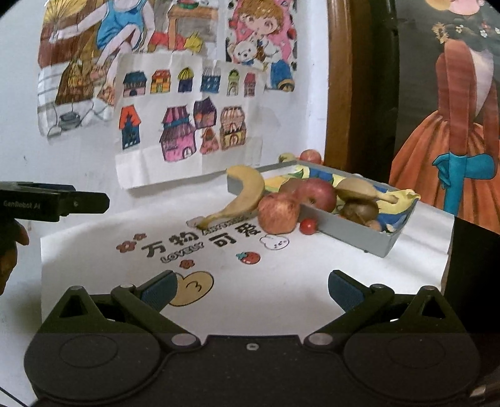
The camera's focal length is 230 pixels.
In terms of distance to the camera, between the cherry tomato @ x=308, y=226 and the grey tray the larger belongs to the cherry tomato.
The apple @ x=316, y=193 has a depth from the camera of 34.9 centimeters.
